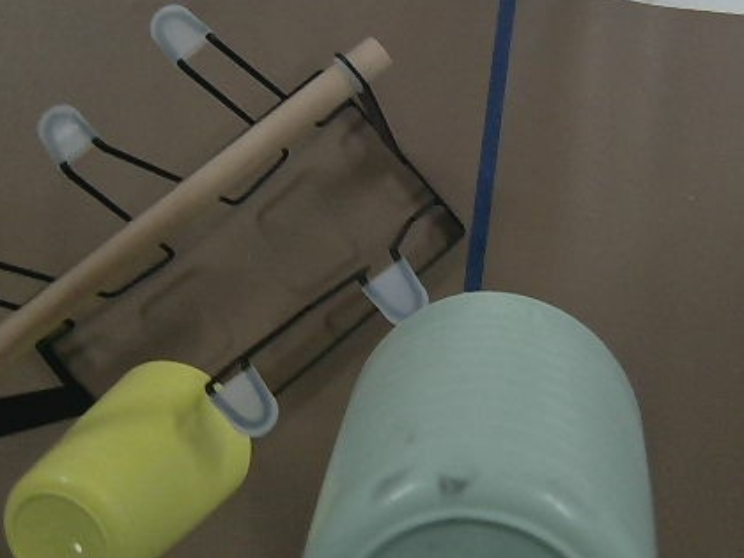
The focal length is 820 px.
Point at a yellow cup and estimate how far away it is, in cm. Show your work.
Pixel: (153, 457)
Opposite edges: (72, 427), (178, 541)
Size in pixels = √((178 - 72)² + (541 - 427)²) = 156 px
True size ≈ 6.4 cm
Depth = focal length · true size / size in pixels = 820 · 6.4 / 156 = 33.6 cm
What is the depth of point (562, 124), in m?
0.48
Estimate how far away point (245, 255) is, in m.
0.48
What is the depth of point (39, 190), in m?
0.49
